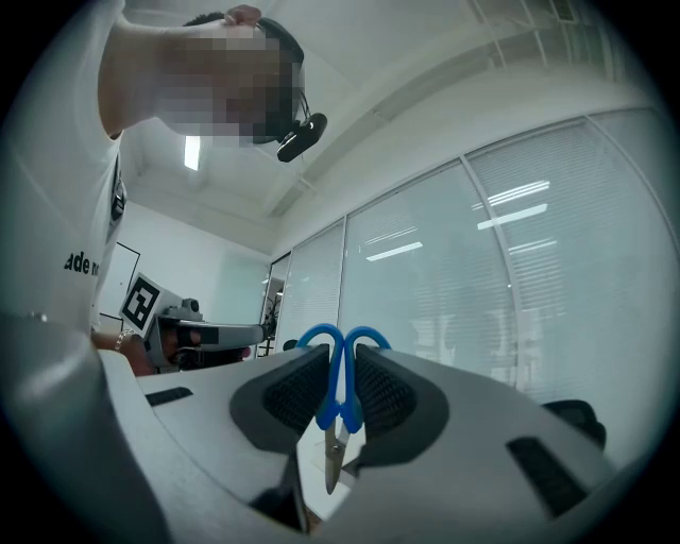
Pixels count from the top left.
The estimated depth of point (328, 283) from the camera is 4.5 ft.
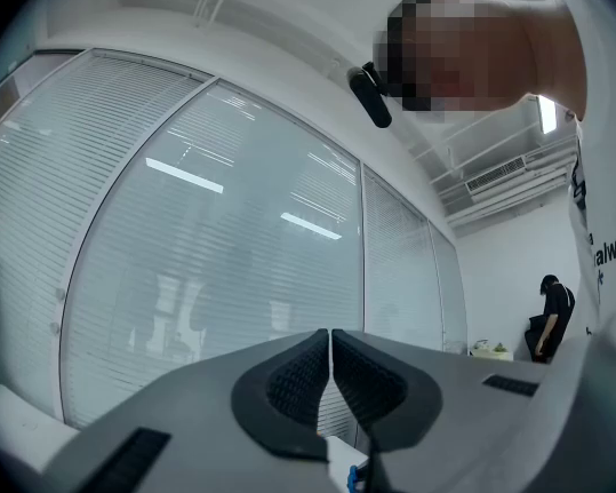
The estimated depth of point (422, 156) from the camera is 6.2 ft.
